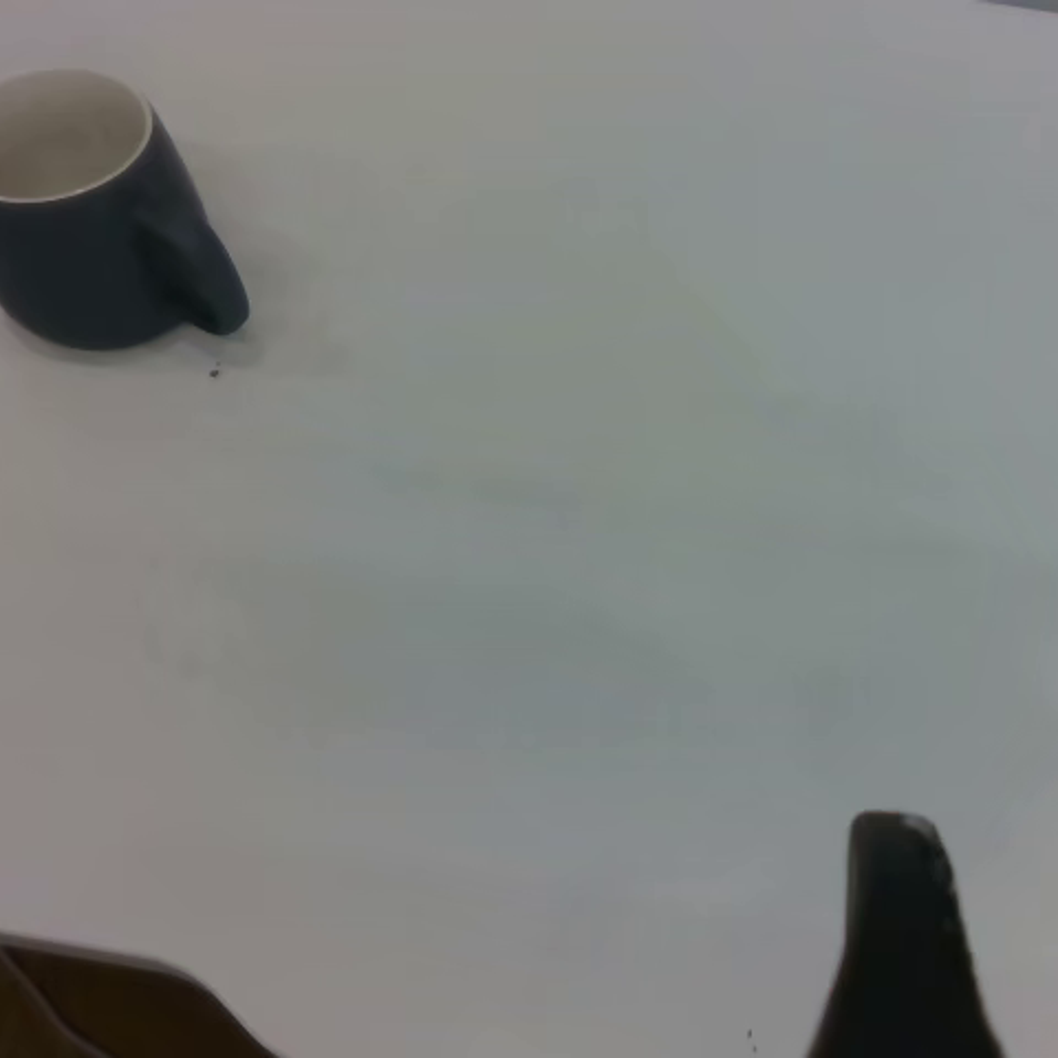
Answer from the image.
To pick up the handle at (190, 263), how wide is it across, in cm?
2.9cm
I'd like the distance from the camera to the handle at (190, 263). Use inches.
21.6in
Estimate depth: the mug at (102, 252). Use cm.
53.2cm
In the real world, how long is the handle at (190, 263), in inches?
2.2in
